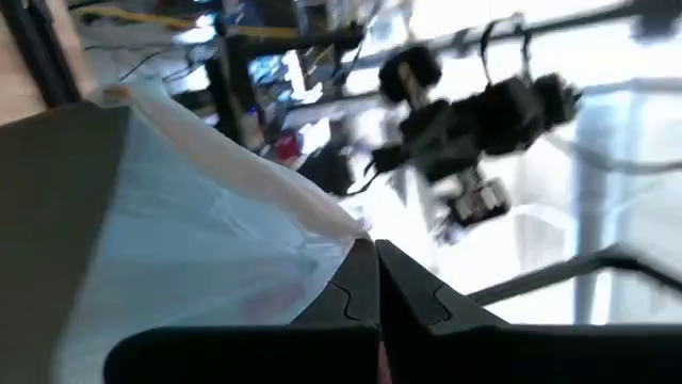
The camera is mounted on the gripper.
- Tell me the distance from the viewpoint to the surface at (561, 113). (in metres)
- Depth: 0.344 m.
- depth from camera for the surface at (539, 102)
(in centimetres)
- 34.8 cm from the camera.
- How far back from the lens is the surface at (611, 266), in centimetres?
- Close to 79.0 cm.
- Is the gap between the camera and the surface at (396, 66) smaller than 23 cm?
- no
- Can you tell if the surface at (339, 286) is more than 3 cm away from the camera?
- yes
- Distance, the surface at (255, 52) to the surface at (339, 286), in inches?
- About 37.9 in apart.
